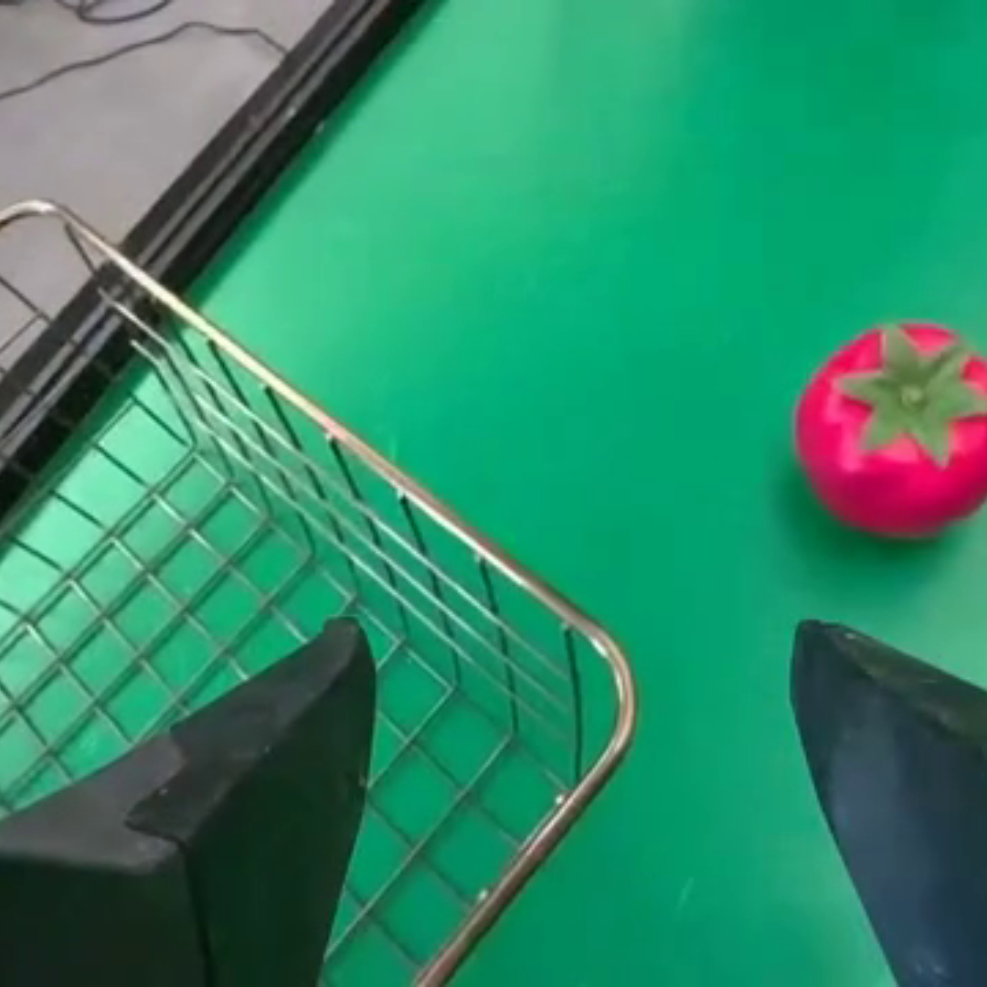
> Say the depth of the red tomato. [cm] No need to be exact.
28
> For my lab report, what is the width of the red tomato in cm? No need to be exact.
7
